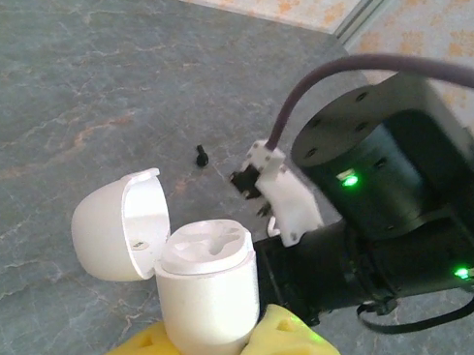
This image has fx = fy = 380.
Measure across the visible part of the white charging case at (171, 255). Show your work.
Physical size: about 4.2 cm
Edges: (104, 186), (248, 333)
Size in pixels = sqrt((248 - 104)^2 + (333 - 186)^2) = 206 px
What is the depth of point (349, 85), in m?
0.753
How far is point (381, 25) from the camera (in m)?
0.818
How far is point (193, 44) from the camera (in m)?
0.568
